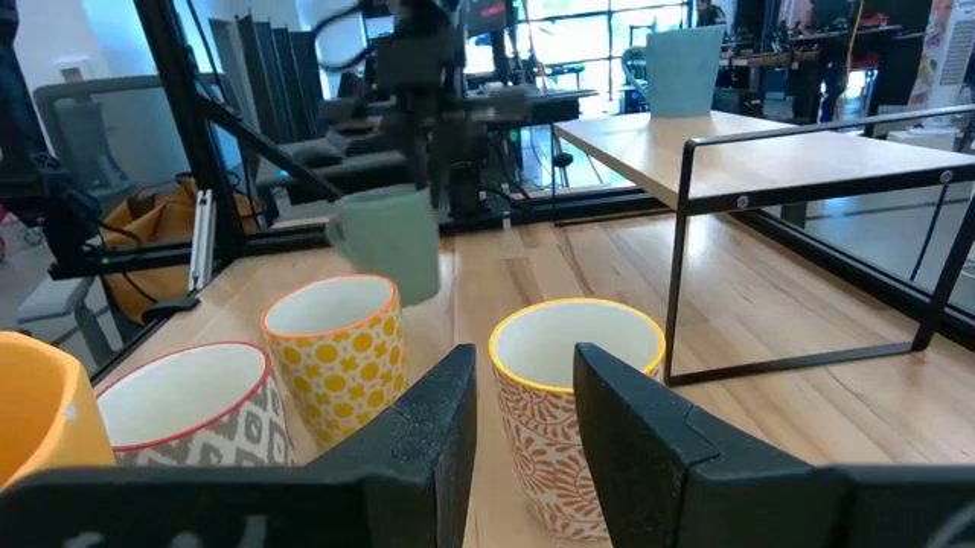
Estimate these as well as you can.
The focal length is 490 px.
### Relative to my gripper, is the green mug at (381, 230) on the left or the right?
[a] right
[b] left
b

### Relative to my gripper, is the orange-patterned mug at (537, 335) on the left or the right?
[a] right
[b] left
a

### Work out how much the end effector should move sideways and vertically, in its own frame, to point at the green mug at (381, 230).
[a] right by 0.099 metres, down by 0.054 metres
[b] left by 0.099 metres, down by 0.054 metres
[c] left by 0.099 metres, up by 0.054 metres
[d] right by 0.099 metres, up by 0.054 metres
b

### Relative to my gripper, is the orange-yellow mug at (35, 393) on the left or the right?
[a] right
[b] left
b

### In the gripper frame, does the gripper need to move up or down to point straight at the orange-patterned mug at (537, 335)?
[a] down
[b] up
a

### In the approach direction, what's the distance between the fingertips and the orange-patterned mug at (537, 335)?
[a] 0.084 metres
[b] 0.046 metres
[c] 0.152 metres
c

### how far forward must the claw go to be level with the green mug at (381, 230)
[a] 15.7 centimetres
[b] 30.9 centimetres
b

